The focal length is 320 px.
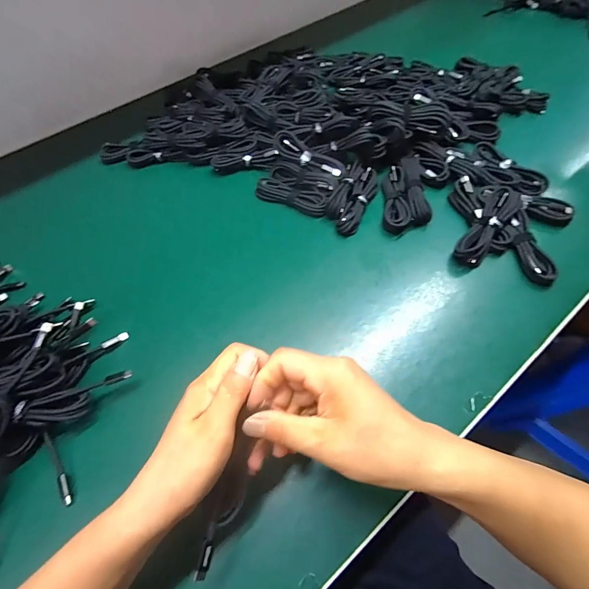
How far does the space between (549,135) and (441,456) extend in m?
0.902

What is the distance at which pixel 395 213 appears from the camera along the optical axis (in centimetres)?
42.5

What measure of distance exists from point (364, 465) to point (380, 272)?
0.262 metres

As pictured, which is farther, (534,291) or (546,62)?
(546,62)

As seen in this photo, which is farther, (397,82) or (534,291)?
(397,82)

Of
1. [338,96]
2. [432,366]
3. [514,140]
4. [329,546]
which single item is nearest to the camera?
[329,546]

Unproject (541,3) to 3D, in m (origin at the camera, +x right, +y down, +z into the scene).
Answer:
(0.572, -0.671, 0.736)

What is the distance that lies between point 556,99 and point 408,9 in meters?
0.415

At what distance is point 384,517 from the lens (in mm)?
263

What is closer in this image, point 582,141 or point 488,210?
point 488,210

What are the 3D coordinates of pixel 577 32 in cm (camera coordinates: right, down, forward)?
(60.4, -55.8, 67.9)

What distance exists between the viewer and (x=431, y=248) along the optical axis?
407 mm

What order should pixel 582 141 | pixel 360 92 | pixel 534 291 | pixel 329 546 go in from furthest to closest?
pixel 582 141, pixel 360 92, pixel 534 291, pixel 329 546

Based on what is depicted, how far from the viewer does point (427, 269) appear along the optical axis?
1.300 ft

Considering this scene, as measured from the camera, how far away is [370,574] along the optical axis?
1.039 ft

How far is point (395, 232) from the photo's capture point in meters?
0.423

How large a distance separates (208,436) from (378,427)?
0.105 m

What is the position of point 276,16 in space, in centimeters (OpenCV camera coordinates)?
(-4.2, -67.7, 78.0)

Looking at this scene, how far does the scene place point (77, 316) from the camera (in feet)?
1.154

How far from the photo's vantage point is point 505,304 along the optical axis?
35.5 centimetres

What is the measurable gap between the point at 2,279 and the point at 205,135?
35.0 cm

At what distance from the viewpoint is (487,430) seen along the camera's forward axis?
94.0 centimetres

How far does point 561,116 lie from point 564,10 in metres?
0.206
